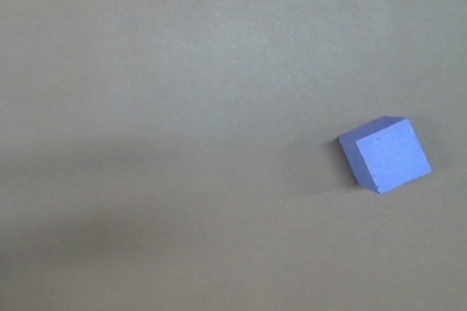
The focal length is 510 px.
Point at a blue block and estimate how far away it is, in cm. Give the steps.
Position in the image: (383, 151)
Edges: (351, 168), (417, 139)
Size in the image = √((417 - 351)² + (168 - 139)²) = 72 px
Actual size ≈ 7.3 cm
Depth = focal length × actual size / size in the image = 510 × 7.3 / 72 = 51.7 cm
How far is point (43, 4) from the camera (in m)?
0.558
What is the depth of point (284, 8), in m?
0.553
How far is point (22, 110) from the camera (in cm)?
57.3
